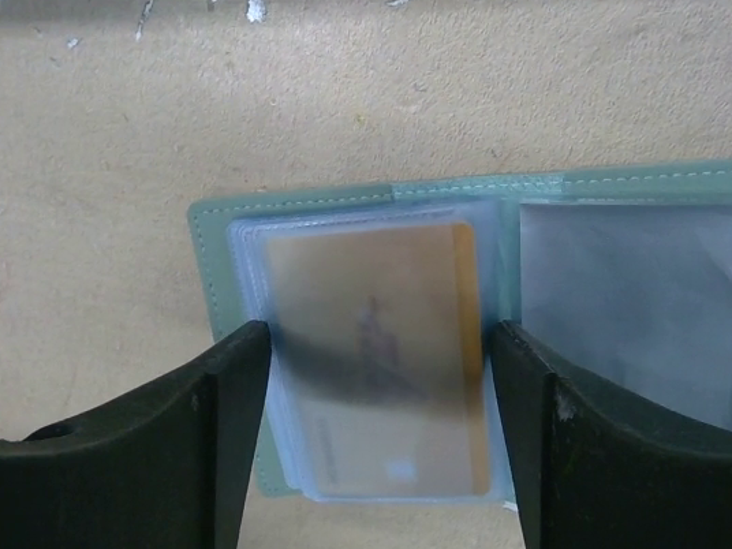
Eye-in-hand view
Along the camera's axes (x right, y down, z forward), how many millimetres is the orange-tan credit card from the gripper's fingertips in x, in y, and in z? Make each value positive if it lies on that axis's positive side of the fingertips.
(-1, -5, -3)
